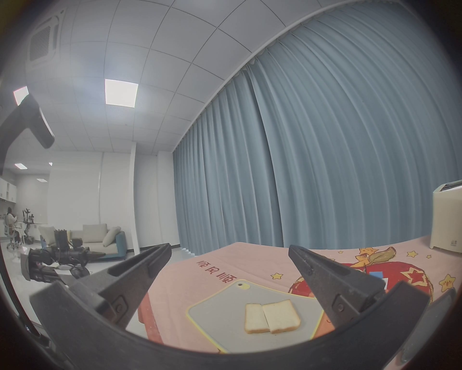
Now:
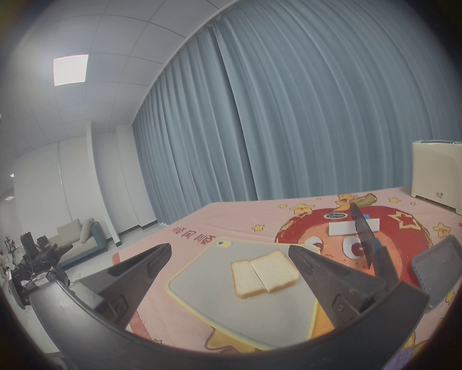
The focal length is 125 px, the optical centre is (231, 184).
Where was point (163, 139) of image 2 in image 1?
[199, 172]
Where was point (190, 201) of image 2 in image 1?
[217, 234]
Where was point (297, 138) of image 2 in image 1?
[326, 184]
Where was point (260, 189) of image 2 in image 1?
[287, 233]
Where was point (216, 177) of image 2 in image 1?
[245, 215]
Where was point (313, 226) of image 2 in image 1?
hidden
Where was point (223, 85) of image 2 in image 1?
[258, 129]
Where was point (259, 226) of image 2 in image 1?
[278, 274]
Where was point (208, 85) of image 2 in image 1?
[244, 128]
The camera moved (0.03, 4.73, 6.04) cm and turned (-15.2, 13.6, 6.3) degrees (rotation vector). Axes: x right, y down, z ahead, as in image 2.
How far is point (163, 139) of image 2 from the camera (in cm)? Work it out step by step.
Match in image 1: (199, 172)
Lens distortion: too large to triangulate
Estimated depth ~ 178.0 cm
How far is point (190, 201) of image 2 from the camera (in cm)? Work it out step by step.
Match in image 1: (217, 234)
Lens distortion: small
Corrected for the turn = (217, 234) rotated by (15.2, -13.6, -6.3) degrees = (191, 203)
Disparity in y = 203 - 201 = 2 px, too small to triangulate
Estimated depth ~ 172.6 cm
